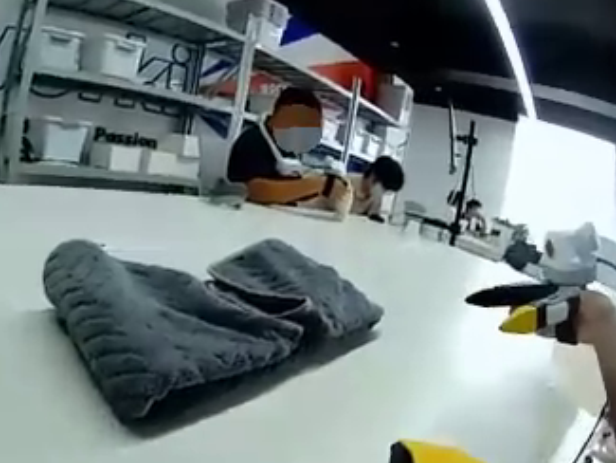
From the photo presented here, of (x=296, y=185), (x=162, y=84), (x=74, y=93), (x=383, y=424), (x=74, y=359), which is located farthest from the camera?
(x=162, y=84)

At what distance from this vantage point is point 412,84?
586.6cm

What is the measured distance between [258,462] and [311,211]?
154.9 centimetres

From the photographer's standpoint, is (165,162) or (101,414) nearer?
(101,414)

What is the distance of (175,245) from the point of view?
633 millimetres

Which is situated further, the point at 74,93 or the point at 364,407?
the point at 74,93

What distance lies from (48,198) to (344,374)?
0.792m

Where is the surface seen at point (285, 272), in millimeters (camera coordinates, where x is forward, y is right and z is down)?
(457, -26, 46)

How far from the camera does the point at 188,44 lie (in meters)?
2.999

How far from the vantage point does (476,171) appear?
19.916 ft

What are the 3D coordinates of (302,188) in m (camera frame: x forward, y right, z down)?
(1.653, -0.021, -0.174)

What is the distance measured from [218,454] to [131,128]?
3.036 meters

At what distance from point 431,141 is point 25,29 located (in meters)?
5.846

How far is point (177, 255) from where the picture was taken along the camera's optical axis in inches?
22.70

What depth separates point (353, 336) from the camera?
17.44 inches

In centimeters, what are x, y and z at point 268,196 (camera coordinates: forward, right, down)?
(162.0, -16.0, -14.2)

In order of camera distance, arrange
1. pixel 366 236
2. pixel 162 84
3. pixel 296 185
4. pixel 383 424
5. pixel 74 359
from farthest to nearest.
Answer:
pixel 162 84, pixel 296 185, pixel 366 236, pixel 383 424, pixel 74 359

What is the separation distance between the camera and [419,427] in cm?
28.6

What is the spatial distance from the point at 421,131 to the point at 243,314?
6658 mm

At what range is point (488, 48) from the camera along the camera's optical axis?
414.3 cm

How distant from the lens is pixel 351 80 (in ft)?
16.667

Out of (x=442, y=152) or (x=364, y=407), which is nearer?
(x=364, y=407)

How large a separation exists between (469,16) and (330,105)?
1.959 meters
